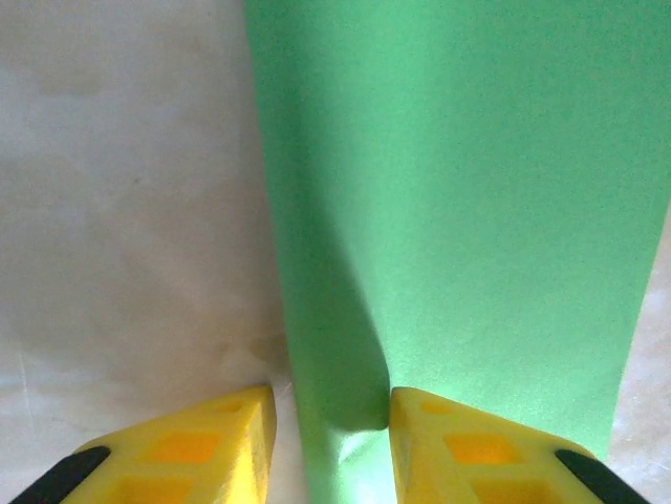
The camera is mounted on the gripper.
How much is the distance from the surface at (410, 323) to the surface at (195, 359)? Round it. Answer in a sentence.
Answer: Going straight from the surface at (410, 323) to the surface at (195, 359) covers 5 centimeters.
Compute the norm of the vector from the surface at (207, 251) to the surface at (188, 447). Round it. Answer in a sentence.
Answer: A string stretched from the surface at (207, 251) to the surface at (188, 447) would measure 3 centimeters.
How far is it from the surface at (161, 315) over to the surface at (552, 361)? Round it. Answer in a sentence.
Answer: The segment joining the surface at (161, 315) and the surface at (552, 361) has a length of 10 centimeters.
Report the depth value at the surface at (161, 315). Round it. Answer in a sentence.
Answer: The surface at (161, 315) sits 8 centimeters from the camera.
